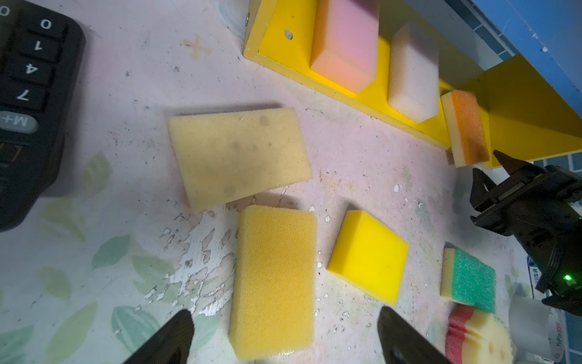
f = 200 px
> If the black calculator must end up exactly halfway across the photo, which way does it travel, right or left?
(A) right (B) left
A
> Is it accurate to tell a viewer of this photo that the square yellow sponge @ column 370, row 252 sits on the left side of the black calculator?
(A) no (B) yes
A
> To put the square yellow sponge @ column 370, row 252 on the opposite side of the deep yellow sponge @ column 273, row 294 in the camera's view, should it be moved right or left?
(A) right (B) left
B
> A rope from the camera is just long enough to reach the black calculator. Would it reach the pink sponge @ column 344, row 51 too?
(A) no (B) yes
A
